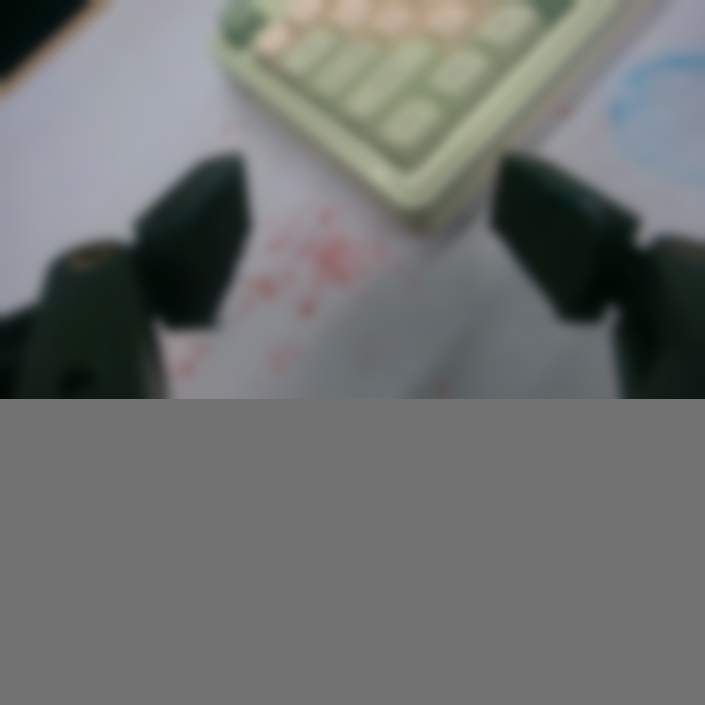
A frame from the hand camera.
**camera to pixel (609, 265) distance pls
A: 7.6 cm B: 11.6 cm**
A

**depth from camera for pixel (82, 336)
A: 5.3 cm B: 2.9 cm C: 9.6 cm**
A

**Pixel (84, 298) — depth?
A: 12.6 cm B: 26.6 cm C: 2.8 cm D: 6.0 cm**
D

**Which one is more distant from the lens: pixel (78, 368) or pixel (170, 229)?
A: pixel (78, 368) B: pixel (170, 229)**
B

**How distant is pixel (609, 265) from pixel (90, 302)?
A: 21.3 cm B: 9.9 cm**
B

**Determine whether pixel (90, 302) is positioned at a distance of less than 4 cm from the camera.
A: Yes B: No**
B

